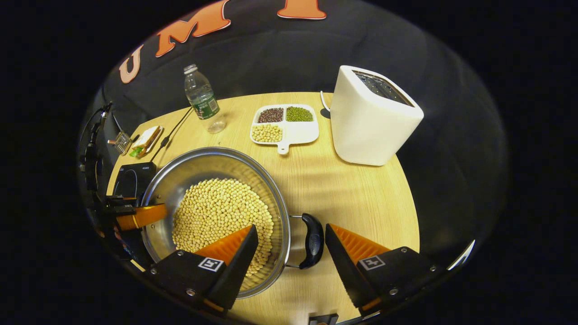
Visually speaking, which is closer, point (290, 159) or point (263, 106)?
point (290, 159)

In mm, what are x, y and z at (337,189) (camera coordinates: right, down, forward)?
(83, 47, 241)

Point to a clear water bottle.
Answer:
[201, 99]

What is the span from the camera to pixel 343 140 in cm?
23.4

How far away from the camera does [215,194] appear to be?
232 mm

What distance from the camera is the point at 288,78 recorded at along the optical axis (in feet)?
1.524

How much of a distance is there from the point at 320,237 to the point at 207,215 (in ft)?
0.623

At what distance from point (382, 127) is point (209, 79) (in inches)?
24.50

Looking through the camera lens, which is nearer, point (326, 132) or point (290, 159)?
point (290, 159)

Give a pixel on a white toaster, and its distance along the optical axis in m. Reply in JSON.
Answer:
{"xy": [372, 118], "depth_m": 0.163}

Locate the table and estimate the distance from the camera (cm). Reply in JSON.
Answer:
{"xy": [361, 199], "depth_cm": 22.8}

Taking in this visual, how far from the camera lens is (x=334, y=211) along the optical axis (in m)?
0.218

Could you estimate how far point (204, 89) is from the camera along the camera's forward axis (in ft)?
0.760

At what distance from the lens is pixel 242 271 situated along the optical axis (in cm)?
8.3

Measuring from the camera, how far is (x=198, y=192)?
0.230m

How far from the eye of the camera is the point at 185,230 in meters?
0.187

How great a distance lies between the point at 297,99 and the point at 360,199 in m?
0.380

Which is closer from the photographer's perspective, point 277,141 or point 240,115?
point 277,141

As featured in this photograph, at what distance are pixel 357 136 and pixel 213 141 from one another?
326mm

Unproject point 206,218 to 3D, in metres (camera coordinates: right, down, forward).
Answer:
(-0.144, 0.103, 0.204)
